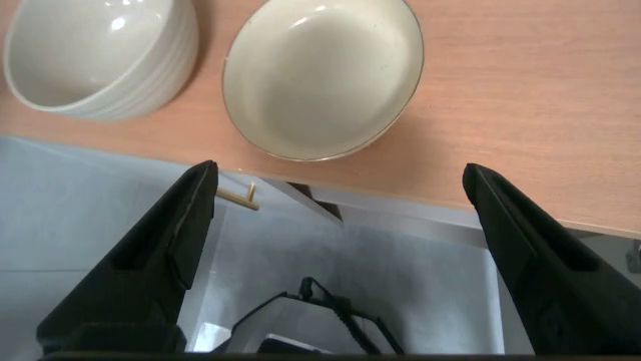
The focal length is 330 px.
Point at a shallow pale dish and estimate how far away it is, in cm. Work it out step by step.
Location: (324, 65)
Opposite edges: (223, 80), (418, 80)
Apparent span = 418 - 223 = 195 px
Real span ≈ 15.6 cm
Depth = focal length × real span / apparent span = 330 × 15.6 / 195 = 26.4 cm
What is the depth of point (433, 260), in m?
0.924
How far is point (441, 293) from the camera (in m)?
0.905
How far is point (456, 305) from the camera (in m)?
0.889
